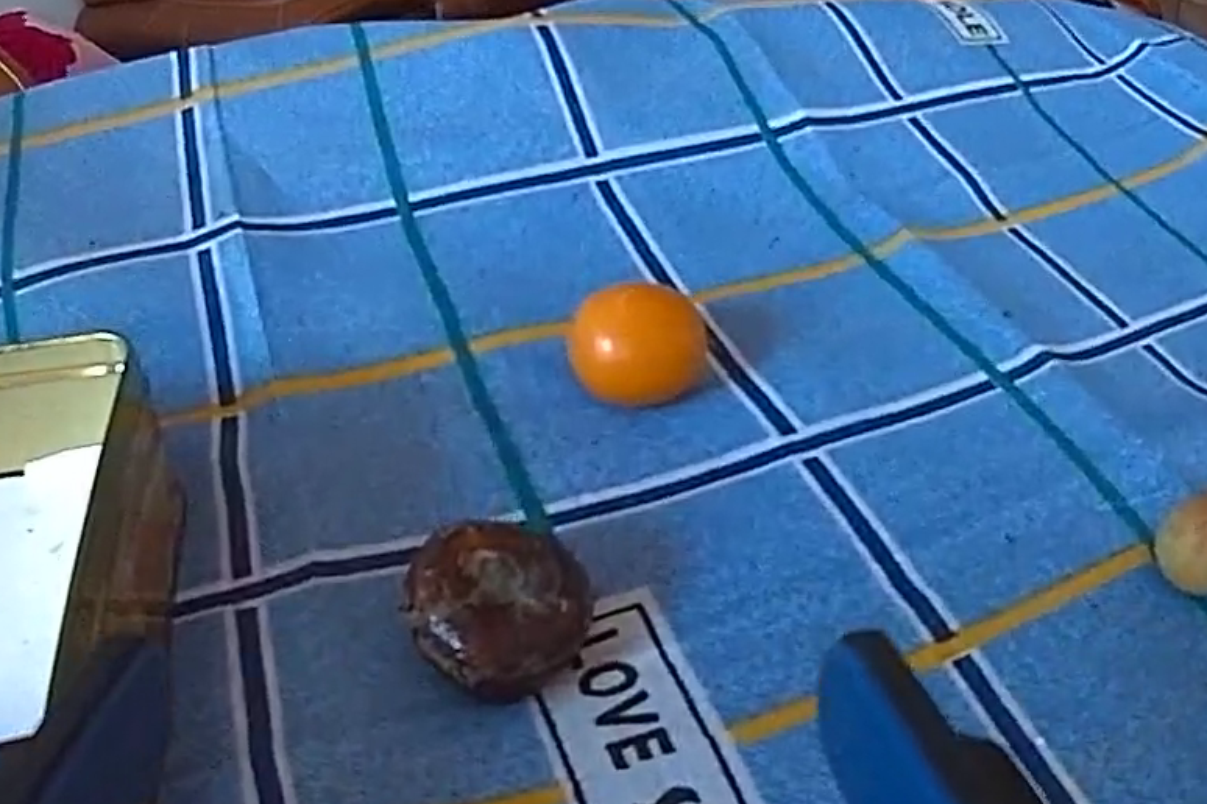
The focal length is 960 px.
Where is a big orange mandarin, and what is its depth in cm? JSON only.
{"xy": [637, 342], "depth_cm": 26.6}
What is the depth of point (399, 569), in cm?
23.3
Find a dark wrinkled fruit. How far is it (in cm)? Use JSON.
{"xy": [498, 594], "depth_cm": 19.7}
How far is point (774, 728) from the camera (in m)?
0.19
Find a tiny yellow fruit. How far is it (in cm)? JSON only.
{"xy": [1199, 546], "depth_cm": 19.0}
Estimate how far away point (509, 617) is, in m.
0.19
